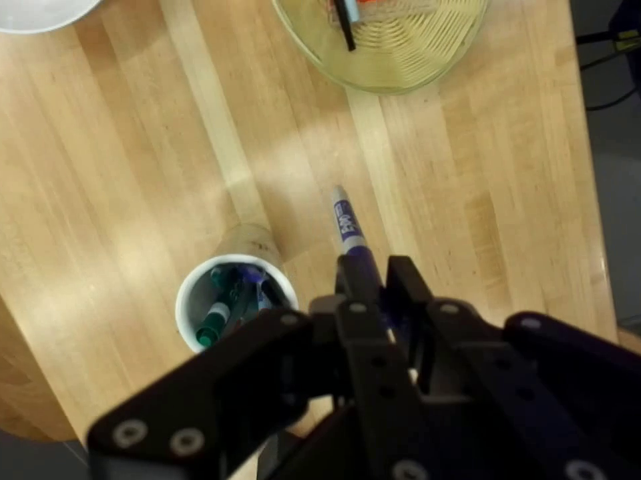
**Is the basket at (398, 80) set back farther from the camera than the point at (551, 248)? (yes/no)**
No

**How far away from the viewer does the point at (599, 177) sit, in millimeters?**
1552mm

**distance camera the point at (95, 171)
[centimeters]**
45.2cm

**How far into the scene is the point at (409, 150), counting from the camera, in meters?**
0.465m

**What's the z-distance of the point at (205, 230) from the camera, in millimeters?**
476mm

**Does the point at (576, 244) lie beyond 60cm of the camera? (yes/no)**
No

